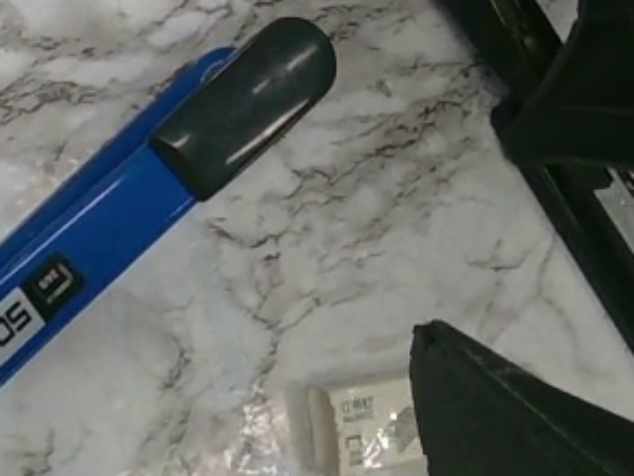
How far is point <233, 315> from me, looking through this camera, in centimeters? 29.7 cm
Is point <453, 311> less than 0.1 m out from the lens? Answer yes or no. No
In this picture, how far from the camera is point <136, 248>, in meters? 0.237 m
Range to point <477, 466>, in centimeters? 11.7 cm
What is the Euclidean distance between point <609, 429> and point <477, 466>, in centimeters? 2.3 cm
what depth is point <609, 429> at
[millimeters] 99 mm
